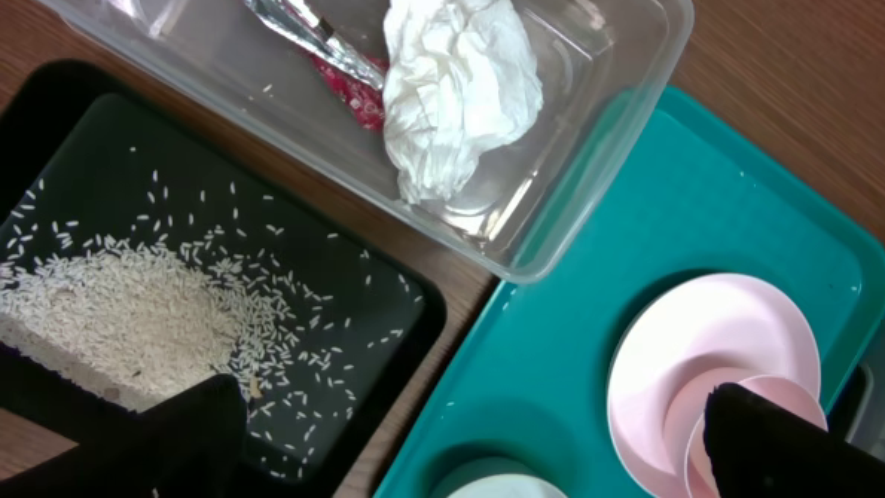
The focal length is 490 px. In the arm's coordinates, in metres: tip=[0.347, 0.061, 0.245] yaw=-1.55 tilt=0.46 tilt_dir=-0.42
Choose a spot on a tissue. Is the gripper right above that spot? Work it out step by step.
Tissue: pixel (461, 86)
Going straight down, the gripper lands at: (402, 264)
Offset right in the image: about 0.033 m
Offset up in the image: about 0.113 m
Image right, in the arm's axes = (cos(yaw), sin(yaw)) = (cos(-1.55), sin(-1.55)) = (0.021, -1.000)
Image up, in the arm's axes = (-sin(yaw), cos(yaw)) = (1.000, 0.021)
Move = offset right * image right + offset up * image up = 0.033 * (0.021, -1.000) + 0.113 * (1.000, 0.021) = (0.114, -0.031) m
Goal = tip + move = (0.347, 0.061) + (0.114, -0.031) = (0.461, 0.030) m
Length of the move = sqrt(0.114^2 + (-0.031)^2) = 0.118 m
Lined up (within 0.02 m)? 0.118 >= 0.02, so no
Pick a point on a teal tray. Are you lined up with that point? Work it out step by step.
Teal tray: pixel (705, 210)
Going straight down, the gripper lands at: (402, 264)
Offset right in the image: about 0.240 m
Offset up in the image: about 0.040 m
Image right, in the arm's axes = (cos(yaw), sin(yaw)) = (cos(-1.55), sin(-1.55)) = (0.021, -1.000)
Image up, in the arm's axes = (-sin(yaw), cos(yaw)) = (1.000, 0.021)
Move = offset right * image right + offset up * image up = 0.240 * (0.021, -1.000) + 0.040 * (1.000, 0.021) = (0.045, -0.239) m
Goal = tip + move = (0.347, 0.061) + (0.045, -0.239) = (0.392, -0.178) m
Length of the move = sqrt(0.045^2 + (-0.239)^2) = 0.243 m
Lined up (within 0.02 m)? 0.243 >= 0.02, so no
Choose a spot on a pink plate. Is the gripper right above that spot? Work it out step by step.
Pink plate: pixel (725, 321)
Going straight down, the gripper lands at: (402, 264)
Offset right in the image: about 0.255 m
Offset up in the image: about -0.049 m
Image right, in the arm's axes = (cos(yaw), sin(yaw)) = (cos(-1.55), sin(-1.55)) = (0.021, -1.000)
Image up, in the arm's axes = (-sin(yaw), cos(yaw)) = (1.000, 0.021)
Move = offset right * image right + offset up * image up = 0.255 * (0.021, -1.000) + (-0.049) * (1.000, 0.021) = (-0.044, -0.256) m
Goal = tip + move = (0.347, 0.061) + (-0.044, -0.256) = (0.303, -0.195) m
Length of the move = sqrt((-0.044)^2 + (-0.256)^2) = 0.260 m
Lined up (within 0.02 m)? 0.260 >= 0.02, so no
